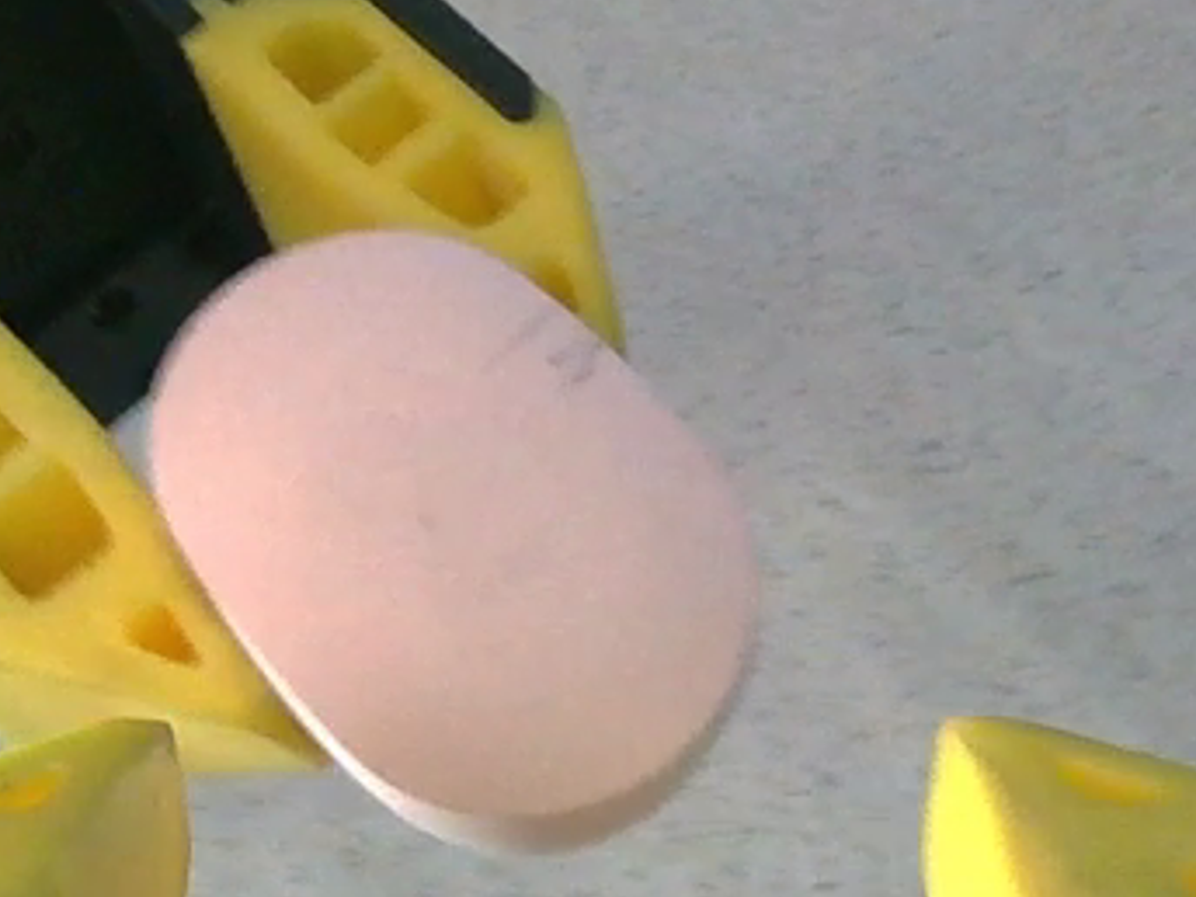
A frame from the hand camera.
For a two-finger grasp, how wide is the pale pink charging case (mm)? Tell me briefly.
About 39 mm.

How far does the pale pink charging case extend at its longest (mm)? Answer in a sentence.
It's 59 mm long.

